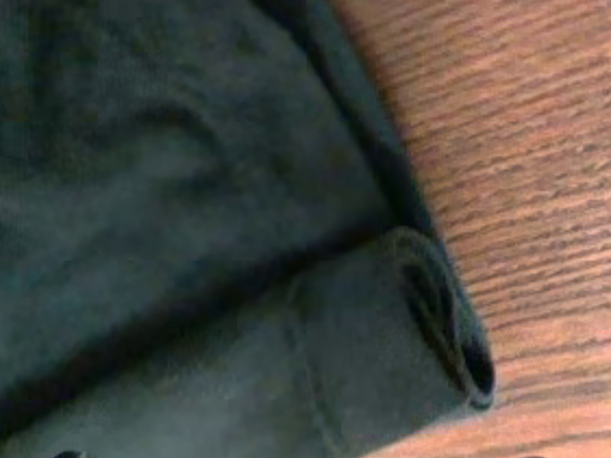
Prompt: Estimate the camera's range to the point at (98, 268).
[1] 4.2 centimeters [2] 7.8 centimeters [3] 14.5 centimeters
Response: 3

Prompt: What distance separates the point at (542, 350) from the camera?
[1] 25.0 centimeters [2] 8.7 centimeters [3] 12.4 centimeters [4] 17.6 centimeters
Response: 3

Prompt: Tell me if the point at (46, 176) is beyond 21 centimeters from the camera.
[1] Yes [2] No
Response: 2

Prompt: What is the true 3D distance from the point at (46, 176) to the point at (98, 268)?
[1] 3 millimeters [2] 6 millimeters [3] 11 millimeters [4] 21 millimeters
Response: 4

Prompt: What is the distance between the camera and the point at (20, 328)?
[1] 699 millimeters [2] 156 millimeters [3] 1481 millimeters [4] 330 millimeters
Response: 2

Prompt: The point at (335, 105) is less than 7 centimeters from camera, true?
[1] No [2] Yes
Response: 1

